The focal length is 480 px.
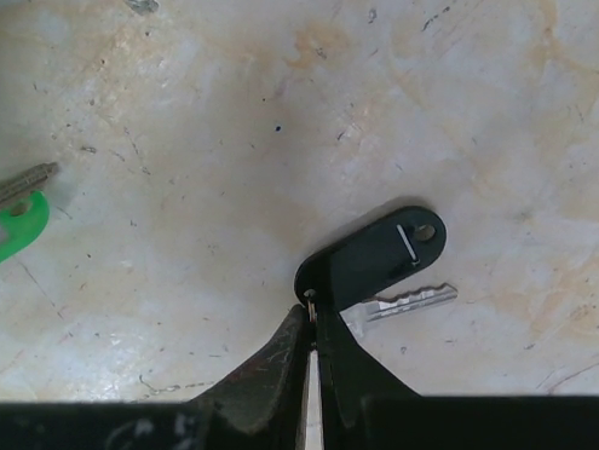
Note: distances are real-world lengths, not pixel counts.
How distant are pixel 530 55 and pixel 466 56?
0.018m

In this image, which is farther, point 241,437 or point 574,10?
point 574,10

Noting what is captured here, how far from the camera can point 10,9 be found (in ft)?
0.358

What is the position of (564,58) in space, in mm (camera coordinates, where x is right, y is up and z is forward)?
(72, 45, 126)

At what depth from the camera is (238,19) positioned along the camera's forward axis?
0.114 m

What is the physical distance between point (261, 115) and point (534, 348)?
0.133 m

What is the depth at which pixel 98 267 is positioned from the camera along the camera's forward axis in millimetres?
139

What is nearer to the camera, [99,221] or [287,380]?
[287,380]

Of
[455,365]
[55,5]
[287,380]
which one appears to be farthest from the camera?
[455,365]

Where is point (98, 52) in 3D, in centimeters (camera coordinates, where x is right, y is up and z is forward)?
(-4.7, 4.0, 11.4)

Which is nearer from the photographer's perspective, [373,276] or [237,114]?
[237,114]

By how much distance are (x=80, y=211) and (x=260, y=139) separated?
0.172 ft

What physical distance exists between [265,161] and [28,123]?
58mm

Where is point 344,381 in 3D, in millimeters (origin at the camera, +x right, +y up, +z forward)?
(8, -28, 83)

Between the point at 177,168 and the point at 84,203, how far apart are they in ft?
0.088

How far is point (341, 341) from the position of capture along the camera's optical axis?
0.106m

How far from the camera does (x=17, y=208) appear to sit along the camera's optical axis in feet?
0.397

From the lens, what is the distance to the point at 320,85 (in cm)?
12.3

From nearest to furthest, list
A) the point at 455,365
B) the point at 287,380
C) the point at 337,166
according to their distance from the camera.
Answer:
the point at 287,380, the point at 337,166, the point at 455,365

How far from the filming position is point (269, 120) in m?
0.125

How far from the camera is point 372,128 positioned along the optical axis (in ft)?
0.423

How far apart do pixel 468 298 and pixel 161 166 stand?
0.107 metres

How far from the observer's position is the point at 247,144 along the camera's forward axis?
0.418 feet
